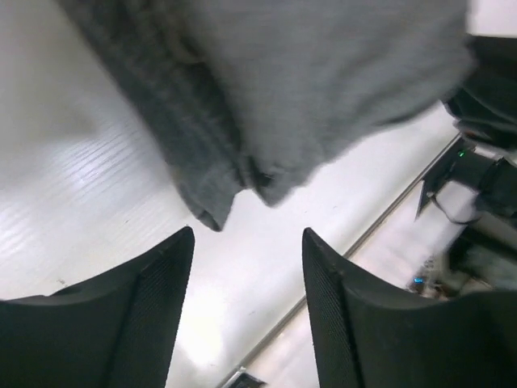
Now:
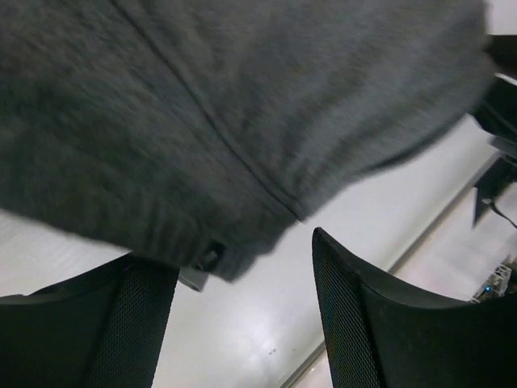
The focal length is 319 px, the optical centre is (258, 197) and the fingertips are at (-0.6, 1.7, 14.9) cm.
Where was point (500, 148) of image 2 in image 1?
[461, 131]
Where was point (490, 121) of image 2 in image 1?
[459, 107]
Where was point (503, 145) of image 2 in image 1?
[465, 127]
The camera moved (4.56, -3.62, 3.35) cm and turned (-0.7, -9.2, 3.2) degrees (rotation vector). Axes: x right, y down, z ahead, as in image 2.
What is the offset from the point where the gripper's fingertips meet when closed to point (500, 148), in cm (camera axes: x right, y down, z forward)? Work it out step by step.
In image 1: (461, 131)
Lens distortion: small
Corrected for the turn = (461, 131) rotated by (0.7, 9.2, -3.2) degrees = (538, 104)
Shift in y = 104 - 148 = -44 px
Pixels from centre = 104 - 197 = -93 px
Depth = (focal length * move down - pixels from centre * move ahead) / shift = (319 * (-3.62) - (-93) * 3.35) / (-44) = (-1154.78 - (-311.55)) / (-44) = -843.23 / (-44) = 19.2 cm
Right of the camera ≈ 14.9 cm
Down from the camera ≈ -2.9 cm
Offset = (right, down, depth) - fingertips = (14.9, -2.9, 19.2) - (-0.6, 1.7, 14.9) = (15.5, -4.6, 4.3) cm
Between the fingers? no
